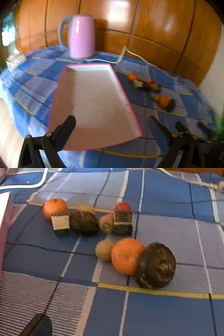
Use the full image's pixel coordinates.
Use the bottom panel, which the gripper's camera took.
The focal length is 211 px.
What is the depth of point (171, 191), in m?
0.389
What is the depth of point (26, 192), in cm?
38.0
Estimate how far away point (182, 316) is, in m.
0.205
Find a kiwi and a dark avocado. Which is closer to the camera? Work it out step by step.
Kiwi: at (104, 250), depth ≈ 24.7 cm
Dark avocado: at (155, 265), depth ≈ 20.9 cm
Compare the depths: 20.9 < 24.7
Answer: dark avocado
